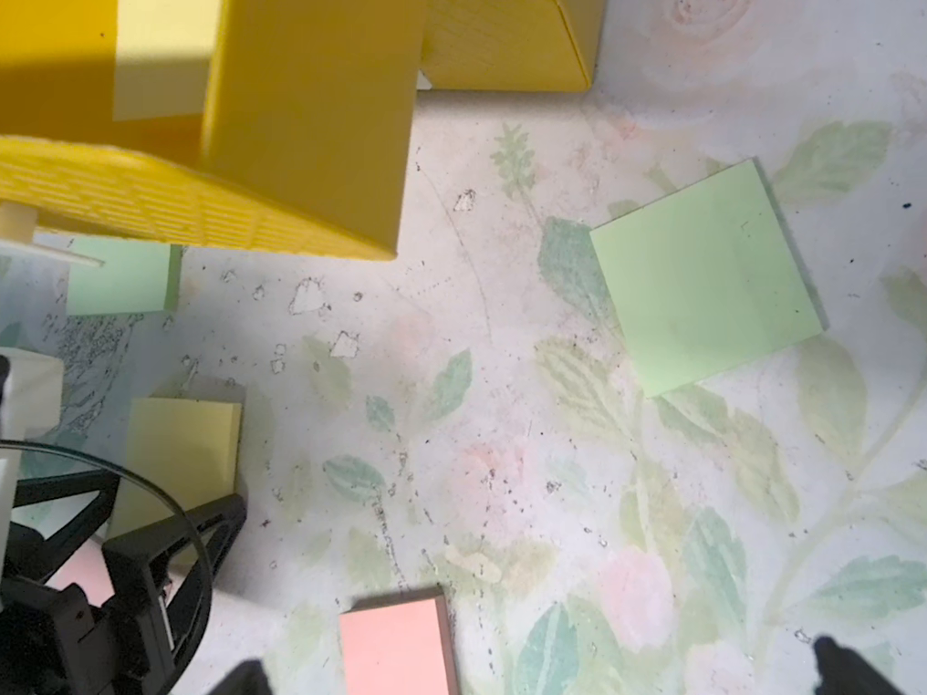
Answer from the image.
Suppose a robot drags the pale green sticky note at (713, 298) a little to the left. Relative to the image, is that toward the centre or away from the centre? toward the centre
Turn this photo 90° to the right: does the pale green sticky note at (713, 298) end up above or below the yellow sticky note at (183, 435)? below
